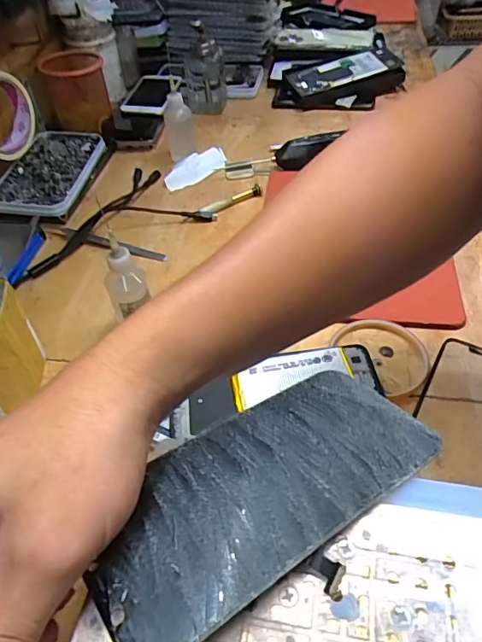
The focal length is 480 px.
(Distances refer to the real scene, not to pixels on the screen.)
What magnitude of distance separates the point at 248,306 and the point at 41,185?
44.9 cm

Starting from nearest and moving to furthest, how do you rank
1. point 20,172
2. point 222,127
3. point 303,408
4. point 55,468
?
point 55,468, point 303,408, point 20,172, point 222,127

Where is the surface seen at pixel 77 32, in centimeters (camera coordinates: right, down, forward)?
(-22.0, -38.8, 64.7)

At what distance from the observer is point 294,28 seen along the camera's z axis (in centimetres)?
84.5

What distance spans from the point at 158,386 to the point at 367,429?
0.102 meters

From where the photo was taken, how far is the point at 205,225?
0.553 meters

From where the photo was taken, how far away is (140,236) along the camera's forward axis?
54.4 centimetres

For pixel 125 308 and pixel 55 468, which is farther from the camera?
pixel 125 308

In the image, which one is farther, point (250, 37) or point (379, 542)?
point (250, 37)

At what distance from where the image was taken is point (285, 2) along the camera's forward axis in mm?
972

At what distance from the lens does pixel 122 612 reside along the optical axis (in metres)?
0.164

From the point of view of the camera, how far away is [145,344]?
0.197 metres

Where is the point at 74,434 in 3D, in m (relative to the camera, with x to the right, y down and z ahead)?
(-0.058, 0.040, 0.169)

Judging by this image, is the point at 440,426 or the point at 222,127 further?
the point at 222,127

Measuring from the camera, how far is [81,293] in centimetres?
48.5

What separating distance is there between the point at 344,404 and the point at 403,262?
0.271 feet

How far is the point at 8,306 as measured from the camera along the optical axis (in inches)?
13.93

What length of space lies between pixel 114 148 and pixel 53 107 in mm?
101

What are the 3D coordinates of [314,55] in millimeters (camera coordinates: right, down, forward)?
(122, -441, 796)

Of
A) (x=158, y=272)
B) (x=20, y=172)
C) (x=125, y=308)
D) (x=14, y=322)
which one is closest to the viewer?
(x=14, y=322)

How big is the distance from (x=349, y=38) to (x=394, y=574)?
863 mm

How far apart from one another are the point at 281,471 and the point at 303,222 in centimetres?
11.5

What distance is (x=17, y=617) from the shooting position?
0.149 m
